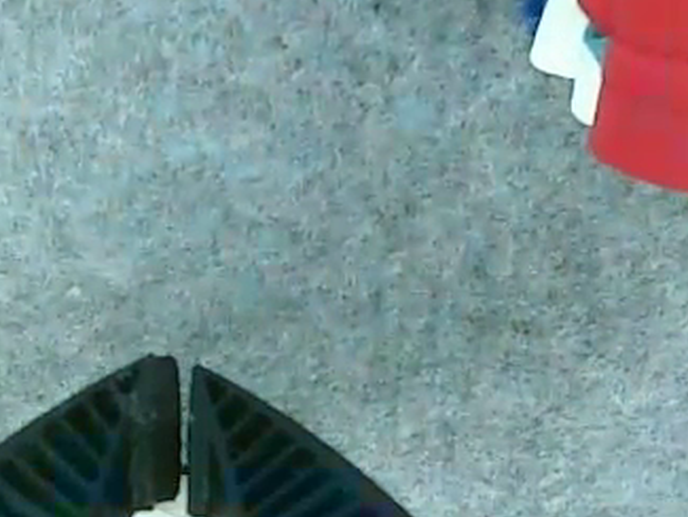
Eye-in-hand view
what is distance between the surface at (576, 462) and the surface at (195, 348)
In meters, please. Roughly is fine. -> 0.10 meters
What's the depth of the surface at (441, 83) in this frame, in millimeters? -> 192 millimeters
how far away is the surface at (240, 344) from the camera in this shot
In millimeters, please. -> 218 millimeters
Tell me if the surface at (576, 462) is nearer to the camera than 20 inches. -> yep
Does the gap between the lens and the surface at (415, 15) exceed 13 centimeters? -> yep
